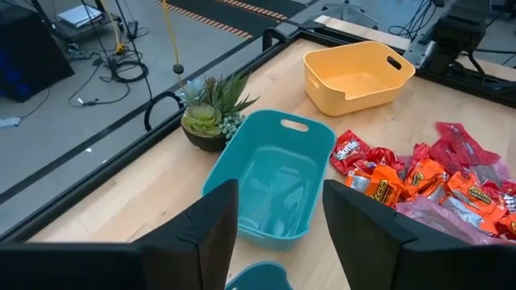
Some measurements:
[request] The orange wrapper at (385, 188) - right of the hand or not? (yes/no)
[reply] yes
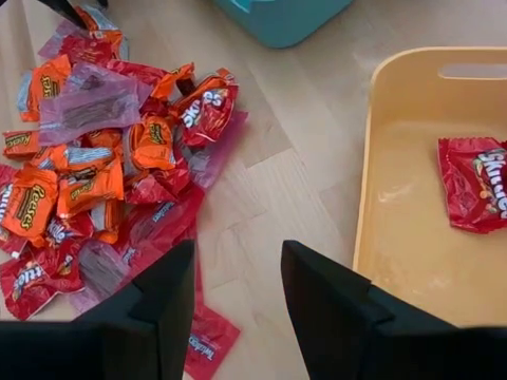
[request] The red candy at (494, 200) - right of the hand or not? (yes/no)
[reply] yes
